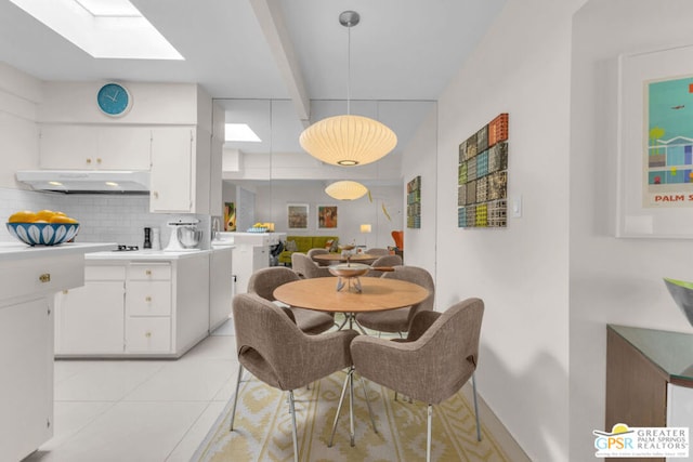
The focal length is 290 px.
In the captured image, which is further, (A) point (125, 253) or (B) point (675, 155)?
(A) point (125, 253)

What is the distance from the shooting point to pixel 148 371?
2.53 metres

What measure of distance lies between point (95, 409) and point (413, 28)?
139 inches

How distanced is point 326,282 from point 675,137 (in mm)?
2021

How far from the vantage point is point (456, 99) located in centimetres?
280

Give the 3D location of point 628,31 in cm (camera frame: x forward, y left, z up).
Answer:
(132, -126, 89)

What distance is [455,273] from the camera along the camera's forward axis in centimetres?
283

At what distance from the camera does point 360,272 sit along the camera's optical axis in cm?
197

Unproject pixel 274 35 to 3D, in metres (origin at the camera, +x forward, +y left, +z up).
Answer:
(2.01, 0.49, 1.34)

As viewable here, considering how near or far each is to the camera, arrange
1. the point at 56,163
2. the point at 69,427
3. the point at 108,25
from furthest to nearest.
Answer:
the point at 56,163 → the point at 108,25 → the point at 69,427

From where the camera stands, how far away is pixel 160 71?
282 cm

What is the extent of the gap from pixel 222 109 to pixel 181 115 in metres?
0.58

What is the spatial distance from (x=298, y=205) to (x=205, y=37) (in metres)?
2.10

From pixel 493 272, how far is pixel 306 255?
2.09 m

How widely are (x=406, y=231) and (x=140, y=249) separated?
3522 millimetres

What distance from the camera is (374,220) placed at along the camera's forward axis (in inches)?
163

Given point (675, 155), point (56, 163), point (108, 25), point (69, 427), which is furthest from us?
point (56, 163)

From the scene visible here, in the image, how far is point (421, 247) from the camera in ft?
12.9

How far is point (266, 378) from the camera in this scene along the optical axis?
148 centimetres

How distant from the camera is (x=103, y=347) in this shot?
2.68 metres

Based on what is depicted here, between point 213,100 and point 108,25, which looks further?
point 213,100

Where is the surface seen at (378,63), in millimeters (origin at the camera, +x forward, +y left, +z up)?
(2693, -292, 1533)
